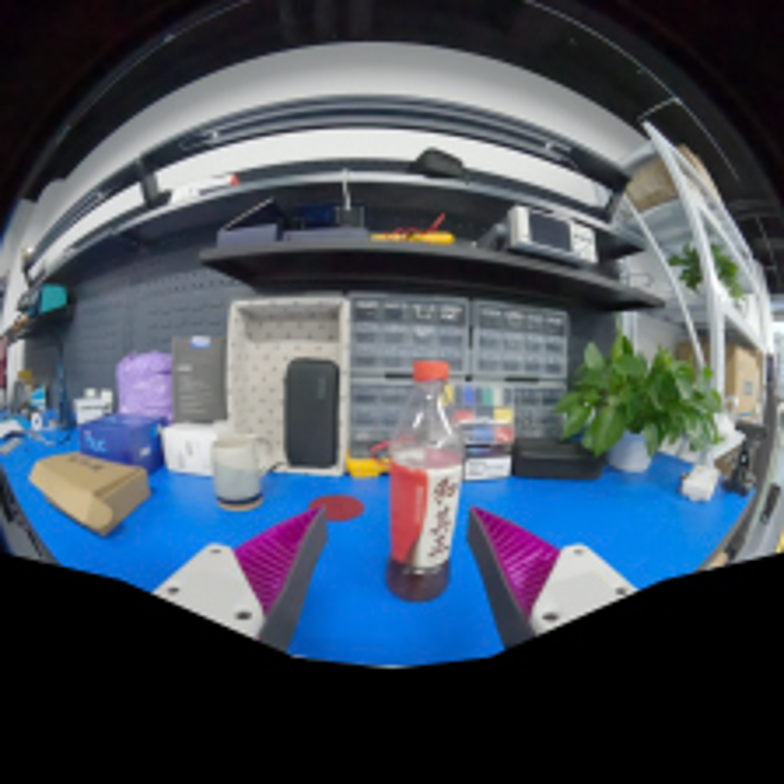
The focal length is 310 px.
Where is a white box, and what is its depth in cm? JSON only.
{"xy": [190, 446], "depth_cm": 50.0}
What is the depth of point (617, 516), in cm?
37.3
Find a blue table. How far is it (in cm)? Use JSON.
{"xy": [596, 519], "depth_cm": 37.8}
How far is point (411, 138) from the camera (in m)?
0.769
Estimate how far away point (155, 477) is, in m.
0.447
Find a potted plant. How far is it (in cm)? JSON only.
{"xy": [642, 397], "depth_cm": 48.8}
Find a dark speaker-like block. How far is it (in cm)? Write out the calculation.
Location: (313, 411)
Edge pixels: (311, 358), (311, 467)
Size in the image = 467 - 358 = 109 px
Physical size ≈ 21.7 cm
Distance from the camera = focal length · physical size / size in the image = 310 · 21.7 / 109 = 61.7 cm
